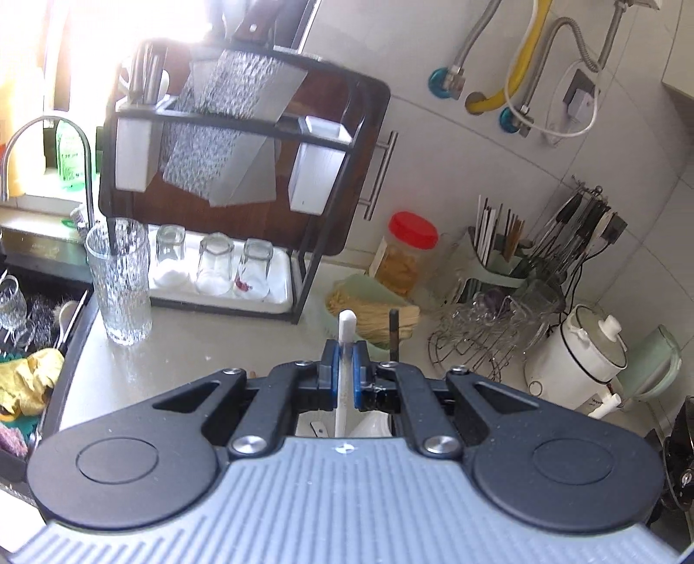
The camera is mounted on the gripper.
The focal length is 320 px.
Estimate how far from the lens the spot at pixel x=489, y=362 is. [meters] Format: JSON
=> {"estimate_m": 0.592}
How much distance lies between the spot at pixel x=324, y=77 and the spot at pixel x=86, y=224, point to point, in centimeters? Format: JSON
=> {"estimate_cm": 46.6}
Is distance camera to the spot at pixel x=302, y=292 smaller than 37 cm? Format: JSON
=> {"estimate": false}
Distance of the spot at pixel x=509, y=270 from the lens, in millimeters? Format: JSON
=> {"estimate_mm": 608}
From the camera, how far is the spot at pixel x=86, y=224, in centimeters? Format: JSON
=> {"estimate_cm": 43.0}
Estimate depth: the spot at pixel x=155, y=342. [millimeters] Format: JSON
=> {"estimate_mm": 390}
